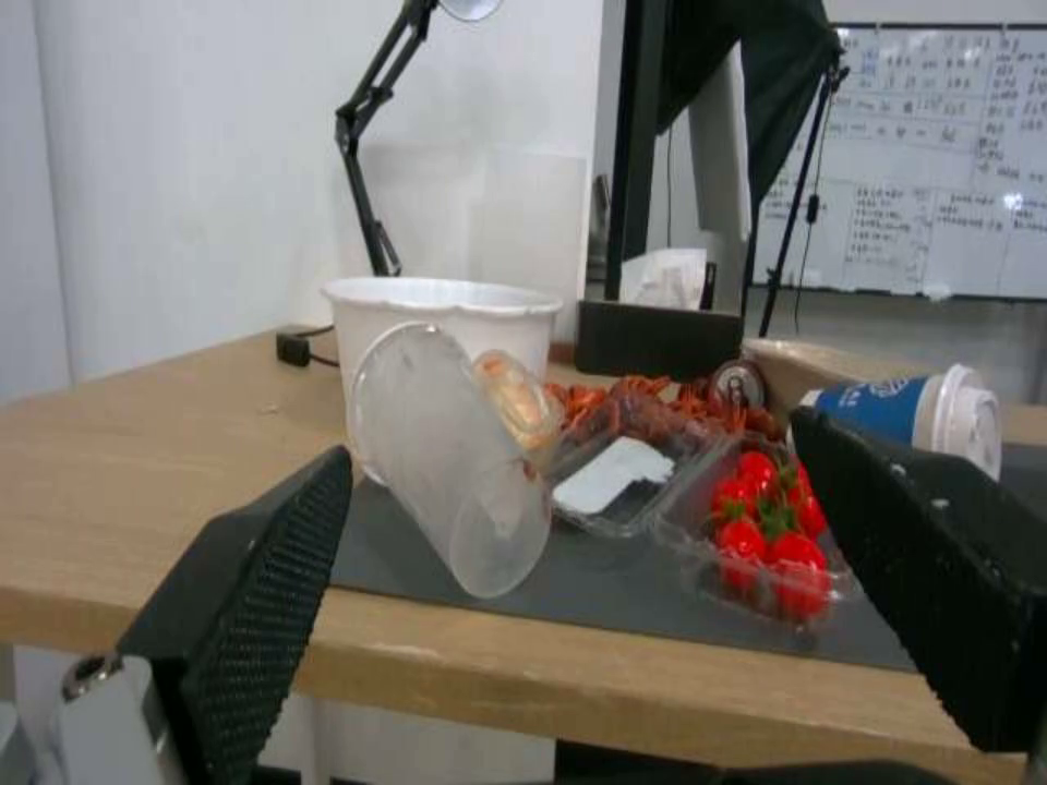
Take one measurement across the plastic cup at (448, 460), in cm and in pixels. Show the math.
Actual span ~ 6.8 cm
Edges: (393, 494), (505, 427)
Span in the image = sqrt((505 - 393)**2 + (494 - 427)**2) = 131 px
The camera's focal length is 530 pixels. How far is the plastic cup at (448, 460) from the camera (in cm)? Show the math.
Depth = focal length * actual span / span in the image = 530 * 6.8 / 131 = 27.5 cm
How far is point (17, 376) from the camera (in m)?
0.804
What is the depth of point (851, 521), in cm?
9.9
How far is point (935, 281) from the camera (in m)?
2.395
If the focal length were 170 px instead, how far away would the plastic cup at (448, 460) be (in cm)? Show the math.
Depth = focal length * actual span / span in the image = 170 * 6.8 / 131 = 8.8 cm
